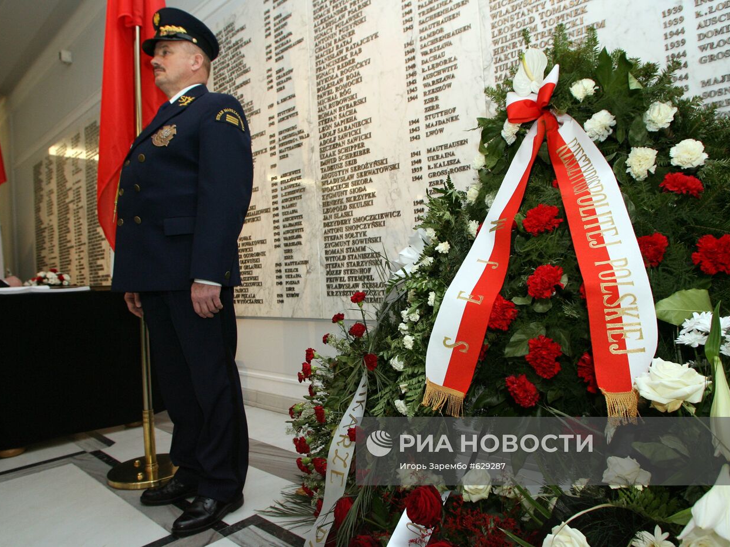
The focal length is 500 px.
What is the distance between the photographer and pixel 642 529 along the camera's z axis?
83 cm

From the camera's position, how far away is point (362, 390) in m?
1.36

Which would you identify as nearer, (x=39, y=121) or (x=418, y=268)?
(x=418, y=268)

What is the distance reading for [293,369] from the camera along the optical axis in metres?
2.81

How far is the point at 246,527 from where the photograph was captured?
1.48 meters

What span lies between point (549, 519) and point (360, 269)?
5.11 feet

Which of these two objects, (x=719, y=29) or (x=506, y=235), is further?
(x=719, y=29)

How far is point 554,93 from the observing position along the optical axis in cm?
128

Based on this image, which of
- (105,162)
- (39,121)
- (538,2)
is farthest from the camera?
(39,121)

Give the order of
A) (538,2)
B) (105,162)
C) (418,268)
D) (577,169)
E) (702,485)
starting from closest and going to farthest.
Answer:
1. (702,485)
2. (577,169)
3. (418,268)
4. (538,2)
5. (105,162)

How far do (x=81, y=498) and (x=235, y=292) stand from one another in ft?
5.26

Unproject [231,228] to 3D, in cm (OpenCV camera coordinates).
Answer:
(-40, -13, 147)

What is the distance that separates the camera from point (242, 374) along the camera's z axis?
323 centimetres

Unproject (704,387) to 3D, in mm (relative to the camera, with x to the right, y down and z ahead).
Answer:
(555, 187, 827)

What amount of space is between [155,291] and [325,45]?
5.31ft

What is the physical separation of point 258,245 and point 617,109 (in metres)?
2.21

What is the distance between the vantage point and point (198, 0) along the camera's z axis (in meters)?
3.44

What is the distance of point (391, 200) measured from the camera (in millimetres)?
2212

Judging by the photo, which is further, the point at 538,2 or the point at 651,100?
the point at 538,2

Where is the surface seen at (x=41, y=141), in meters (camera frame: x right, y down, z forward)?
(-3.96, -1.62, 6.04)

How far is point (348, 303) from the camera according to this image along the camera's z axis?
7.86 ft

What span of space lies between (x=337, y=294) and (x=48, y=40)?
18.3ft

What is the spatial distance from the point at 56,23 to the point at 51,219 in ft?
7.14
